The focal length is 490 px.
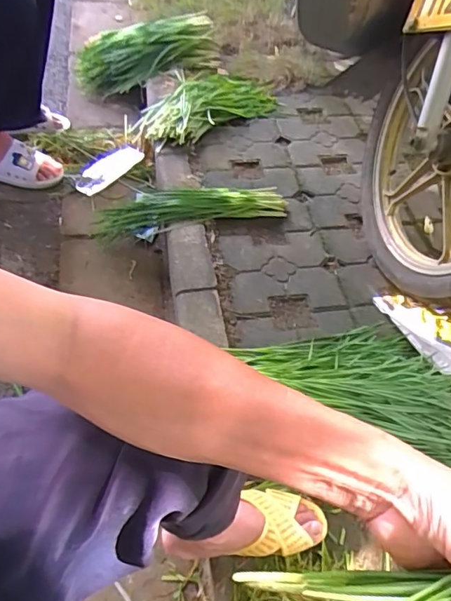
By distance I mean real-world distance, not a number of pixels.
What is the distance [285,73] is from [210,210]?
0.656m

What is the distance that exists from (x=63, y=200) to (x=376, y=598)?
46.91 inches

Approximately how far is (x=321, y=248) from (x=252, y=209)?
18.9cm

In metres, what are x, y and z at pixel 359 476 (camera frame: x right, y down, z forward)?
(0.076, 0.099, 0.269)

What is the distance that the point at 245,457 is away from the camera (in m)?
0.289

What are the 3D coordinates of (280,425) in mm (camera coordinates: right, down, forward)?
(32, 73, 281)

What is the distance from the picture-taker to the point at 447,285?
882mm

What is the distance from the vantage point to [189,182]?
4.072ft

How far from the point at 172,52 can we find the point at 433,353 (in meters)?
1.223

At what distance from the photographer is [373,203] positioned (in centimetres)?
112.8

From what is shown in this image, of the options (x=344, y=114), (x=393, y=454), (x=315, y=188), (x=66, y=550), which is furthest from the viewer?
(x=344, y=114)

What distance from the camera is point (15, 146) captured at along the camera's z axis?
1245mm

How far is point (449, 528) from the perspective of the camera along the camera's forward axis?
234 mm

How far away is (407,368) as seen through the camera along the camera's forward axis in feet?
2.860

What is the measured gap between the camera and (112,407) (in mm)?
296

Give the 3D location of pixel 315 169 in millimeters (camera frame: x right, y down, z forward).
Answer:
(238, -345, 1312)

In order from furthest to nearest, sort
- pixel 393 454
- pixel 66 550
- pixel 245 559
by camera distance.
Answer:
pixel 245 559, pixel 66 550, pixel 393 454

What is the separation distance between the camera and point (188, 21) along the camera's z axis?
1.547 metres

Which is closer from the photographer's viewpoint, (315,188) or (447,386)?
(447,386)

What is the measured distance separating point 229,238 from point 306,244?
0.178m

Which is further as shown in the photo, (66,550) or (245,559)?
(245,559)

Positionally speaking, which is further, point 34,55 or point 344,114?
point 344,114

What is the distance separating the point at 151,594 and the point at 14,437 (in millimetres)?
519
